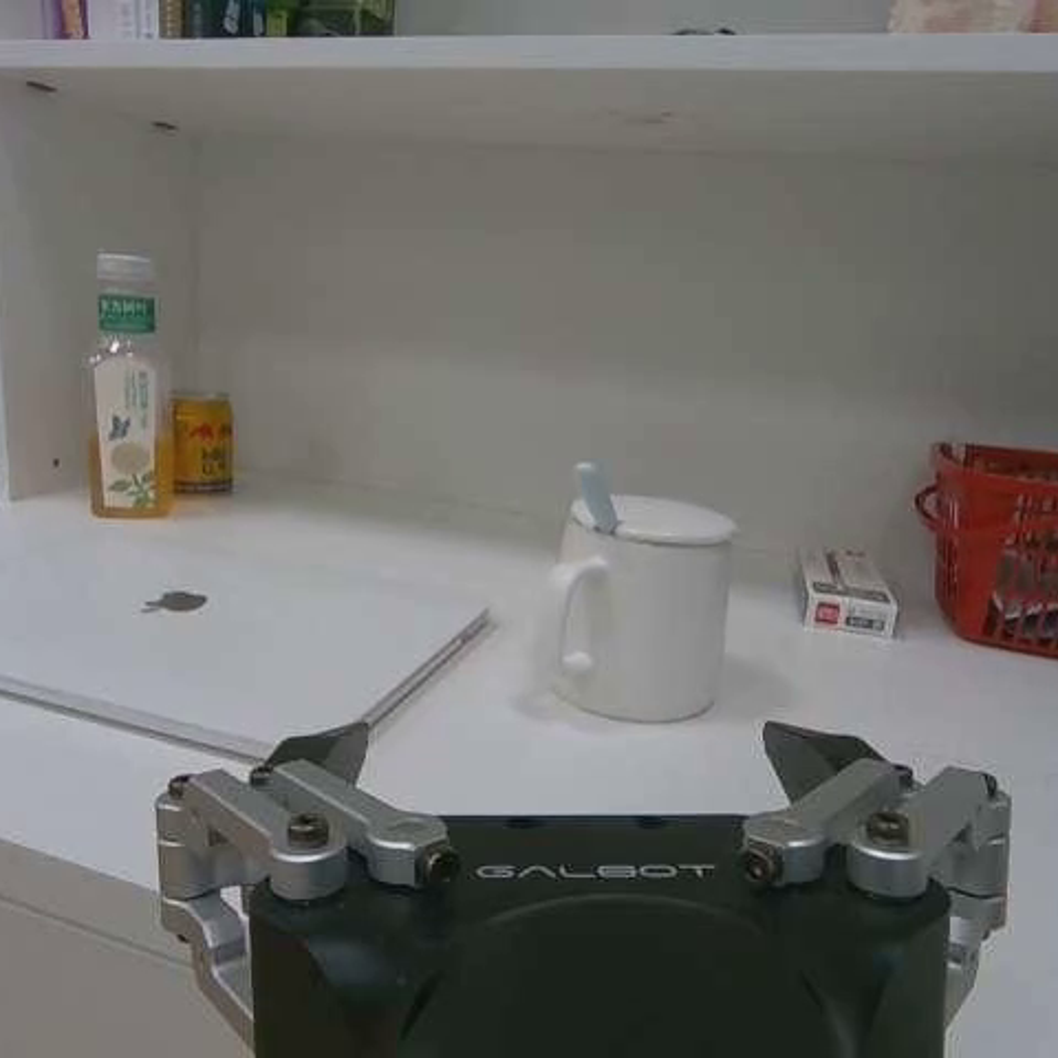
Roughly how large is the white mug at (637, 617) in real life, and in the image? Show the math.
True size ~ 11.4 cm
Opposite edges: (616, 719), (662, 499)
Size in the image = sqrt((662 - 616)**2 + (719 - 499)**2) = 225 px
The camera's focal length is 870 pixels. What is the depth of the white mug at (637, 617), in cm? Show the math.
Distance from the camera = focal length * true size / size in the image = 870 * 11.4 / 225 = 44.1 cm
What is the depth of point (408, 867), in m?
0.123
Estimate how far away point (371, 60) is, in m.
0.538
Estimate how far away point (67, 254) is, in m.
0.729
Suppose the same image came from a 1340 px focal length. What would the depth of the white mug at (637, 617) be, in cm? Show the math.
Distance from the camera = focal length * true size / size in the image = 1340 * 11.4 / 225 = 67.9 cm
